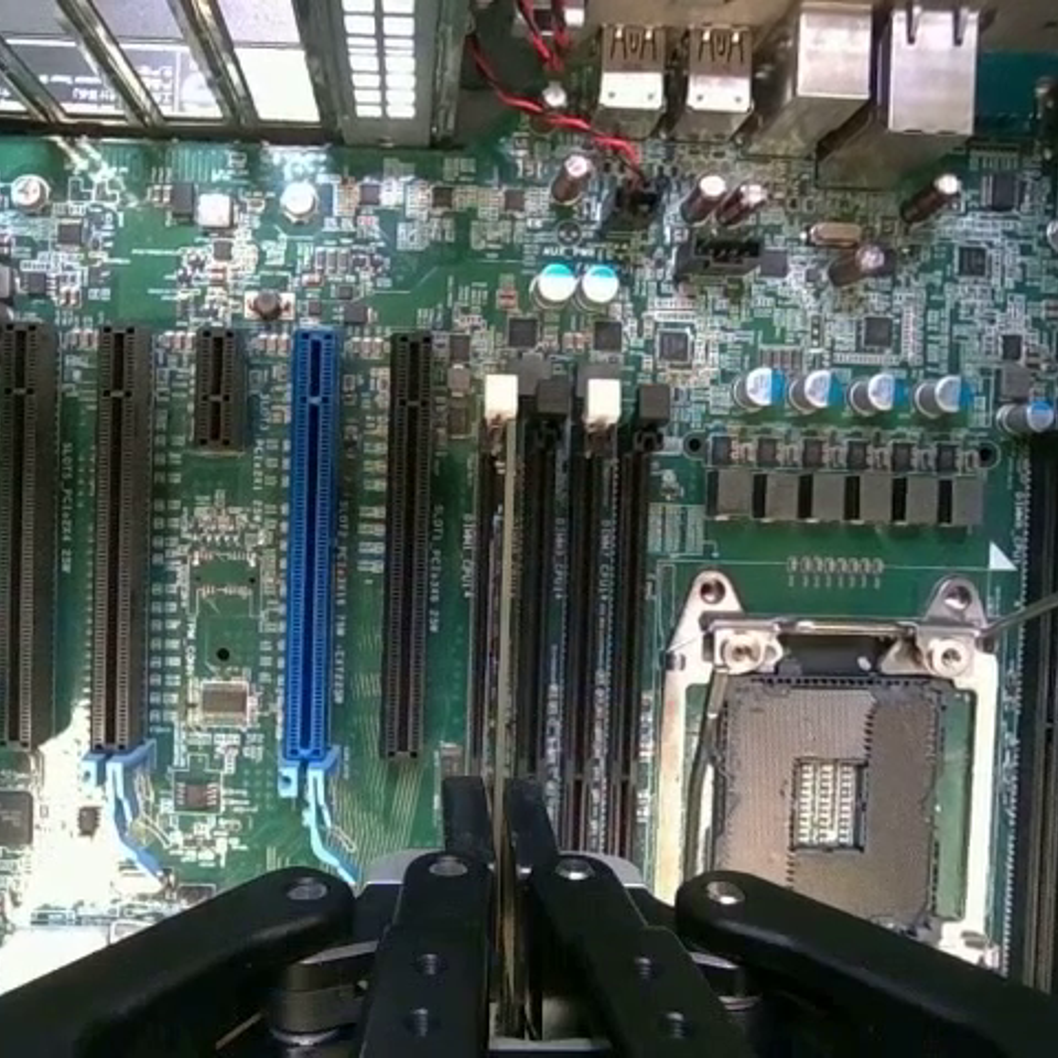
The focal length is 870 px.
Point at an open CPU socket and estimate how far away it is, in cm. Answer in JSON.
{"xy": [836, 796], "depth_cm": 19.2}
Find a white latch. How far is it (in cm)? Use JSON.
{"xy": [499, 397], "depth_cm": 17.2}
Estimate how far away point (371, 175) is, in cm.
18.8
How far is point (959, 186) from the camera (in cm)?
17.8
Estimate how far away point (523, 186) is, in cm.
18.9
